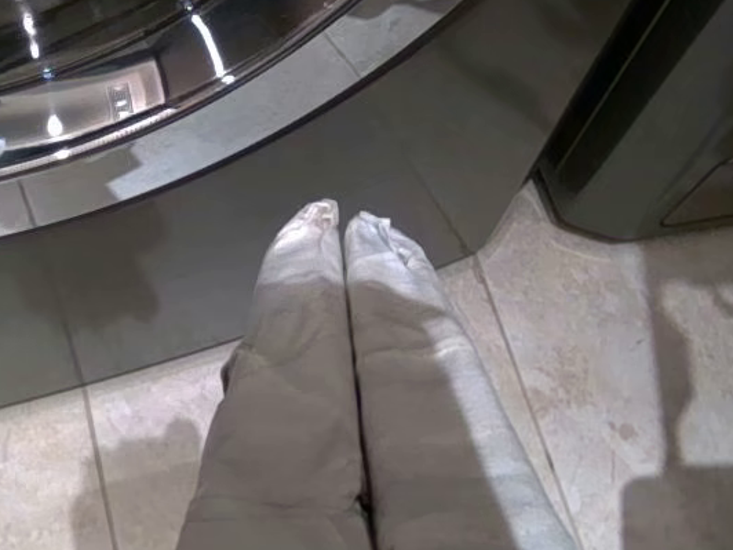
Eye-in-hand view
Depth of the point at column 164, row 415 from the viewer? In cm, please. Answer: Close to 68.0 centimetres.
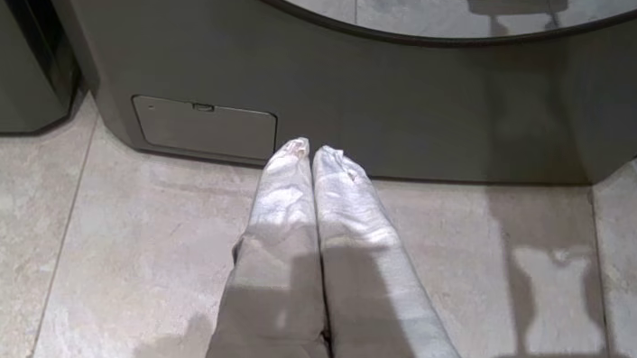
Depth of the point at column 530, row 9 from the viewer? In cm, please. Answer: Close to 47.5 centimetres.
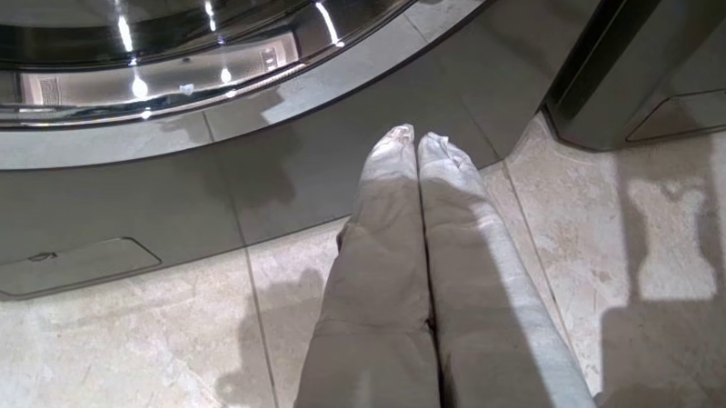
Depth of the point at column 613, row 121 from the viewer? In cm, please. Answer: Close to 65.9 centimetres.
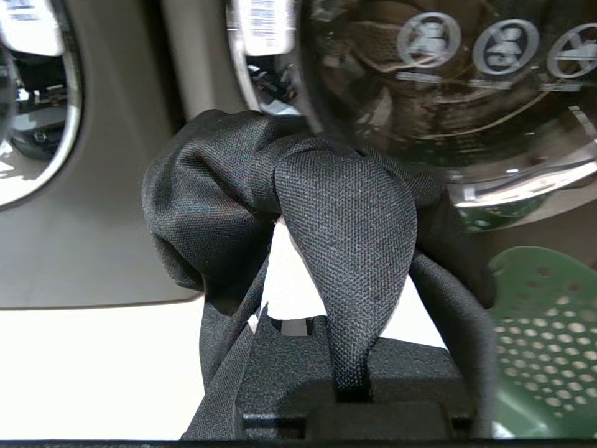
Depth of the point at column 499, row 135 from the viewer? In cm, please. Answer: Close to 46.4 centimetres.
